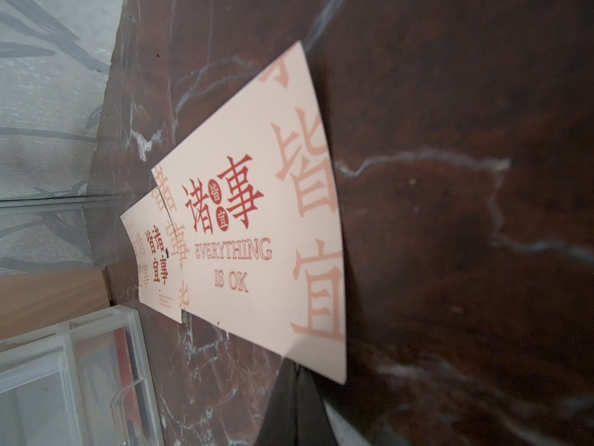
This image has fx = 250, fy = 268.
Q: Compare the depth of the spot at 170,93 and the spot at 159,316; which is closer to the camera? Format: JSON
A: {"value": "spot at 170,93"}
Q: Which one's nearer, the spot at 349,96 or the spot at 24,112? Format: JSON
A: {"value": "spot at 349,96"}
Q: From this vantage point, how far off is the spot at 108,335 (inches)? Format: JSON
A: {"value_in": 12.8}
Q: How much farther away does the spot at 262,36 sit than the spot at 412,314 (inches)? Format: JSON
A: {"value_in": 1.0}
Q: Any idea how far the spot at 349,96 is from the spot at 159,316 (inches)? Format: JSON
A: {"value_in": 10.4}
